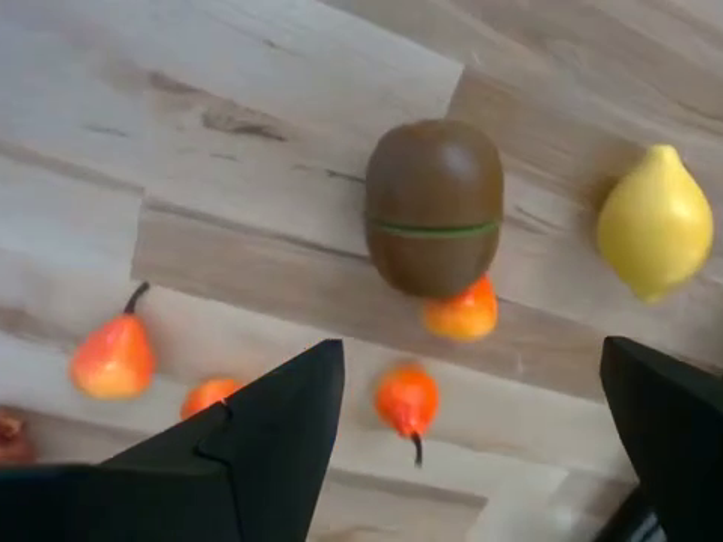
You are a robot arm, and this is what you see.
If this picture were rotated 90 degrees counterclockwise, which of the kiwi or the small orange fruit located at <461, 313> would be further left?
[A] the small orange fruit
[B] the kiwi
B

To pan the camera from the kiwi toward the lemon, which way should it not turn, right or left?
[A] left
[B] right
A

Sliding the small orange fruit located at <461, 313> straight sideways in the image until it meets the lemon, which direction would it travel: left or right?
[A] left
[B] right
B

